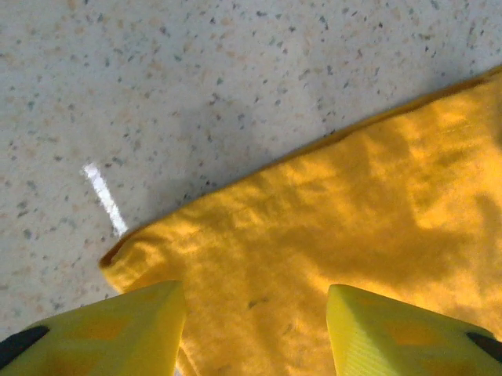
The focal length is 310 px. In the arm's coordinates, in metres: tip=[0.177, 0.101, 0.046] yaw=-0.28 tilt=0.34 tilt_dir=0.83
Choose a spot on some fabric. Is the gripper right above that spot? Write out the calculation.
Fabric: pixel (386, 207)
Going straight down, the gripper lands at: (242, 254)
Offset right in the picture ≈ 0.063 m
Offset up in the picture ≈ 0.018 m
Picture right, in the arm's axes = (cos(yaw), sin(yaw)) = (cos(-0.28), sin(-0.28)) = (0.961, -0.276)
Picture up, in the arm's axes = (-sin(yaw), cos(yaw)) = (0.276, 0.961)
Move = offset right × picture right + offset up × picture up = 0.063 × (0.961, -0.276) + 0.018 × (0.276, 0.961) = (0.066, 0.000) m
Target = tip + move = (0.177, 0.101) + (0.066, 0.000) = (0.243, 0.101) m
Length of the move = √(0.066² + 0.000²) = 0.066 m
Lined up (within 0.02 m)? 0.066 ≥ 0.02, so no
